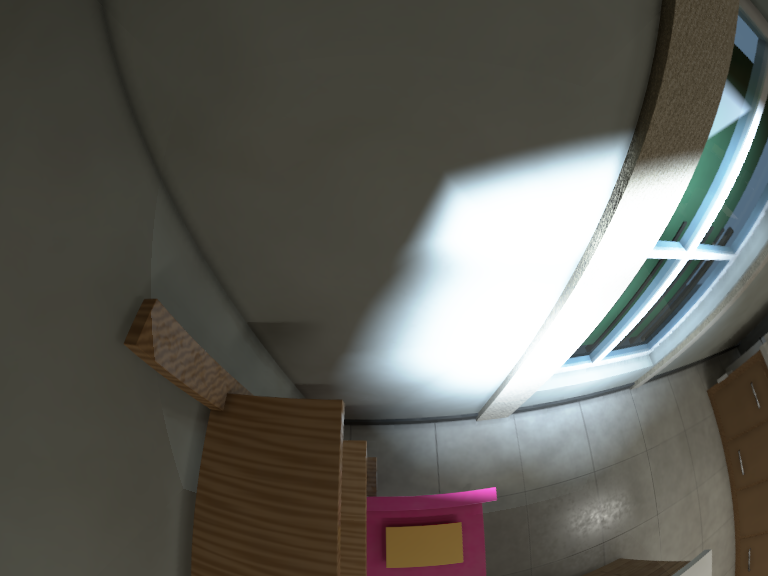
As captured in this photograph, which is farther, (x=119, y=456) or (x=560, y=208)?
(x=560, y=208)

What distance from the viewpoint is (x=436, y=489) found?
1.63 m

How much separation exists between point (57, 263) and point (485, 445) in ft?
7.45

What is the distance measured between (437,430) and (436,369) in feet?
3.01

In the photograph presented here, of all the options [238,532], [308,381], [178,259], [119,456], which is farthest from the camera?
[308,381]

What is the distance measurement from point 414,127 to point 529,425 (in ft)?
7.02

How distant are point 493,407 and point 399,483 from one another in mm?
800

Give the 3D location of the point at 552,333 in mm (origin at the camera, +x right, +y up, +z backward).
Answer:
(631, -170, -981)

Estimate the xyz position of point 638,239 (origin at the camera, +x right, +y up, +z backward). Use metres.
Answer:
(0.722, 0.138, -0.617)

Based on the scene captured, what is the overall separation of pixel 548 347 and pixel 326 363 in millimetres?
926

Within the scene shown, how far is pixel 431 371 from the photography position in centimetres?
127.6

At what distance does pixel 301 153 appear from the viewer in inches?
20.46

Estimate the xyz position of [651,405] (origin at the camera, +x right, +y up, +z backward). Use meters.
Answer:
(2.379, -1.045, -1.728)

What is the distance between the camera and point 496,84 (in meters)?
0.41

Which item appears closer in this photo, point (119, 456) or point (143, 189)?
point (119, 456)

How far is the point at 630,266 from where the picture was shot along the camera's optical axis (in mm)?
701

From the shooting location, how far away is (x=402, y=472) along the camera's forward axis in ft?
5.65

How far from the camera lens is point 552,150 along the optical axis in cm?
49.9

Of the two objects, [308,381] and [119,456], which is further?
[308,381]

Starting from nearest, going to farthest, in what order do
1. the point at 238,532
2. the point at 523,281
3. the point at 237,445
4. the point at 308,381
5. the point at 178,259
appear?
the point at 238,532
the point at 237,445
the point at 178,259
the point at 523,281
the point at 308,381

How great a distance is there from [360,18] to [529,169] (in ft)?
1.44

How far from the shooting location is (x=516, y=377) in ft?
4.24

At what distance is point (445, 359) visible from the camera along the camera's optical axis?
1.19 metres
